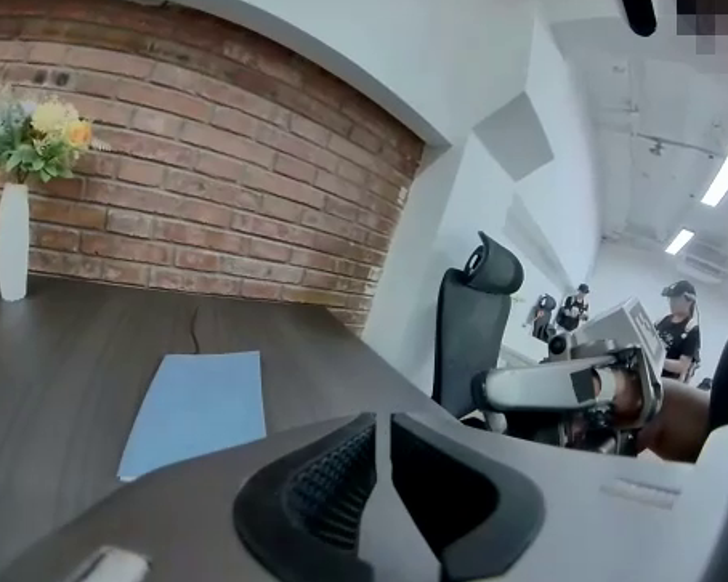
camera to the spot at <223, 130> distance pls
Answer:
0.484 m.
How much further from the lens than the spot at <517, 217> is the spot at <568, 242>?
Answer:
0.708 m.
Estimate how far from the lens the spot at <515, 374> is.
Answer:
0.120 m.
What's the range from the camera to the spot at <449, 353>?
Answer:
0.636 m.
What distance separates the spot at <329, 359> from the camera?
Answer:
0.487 m.
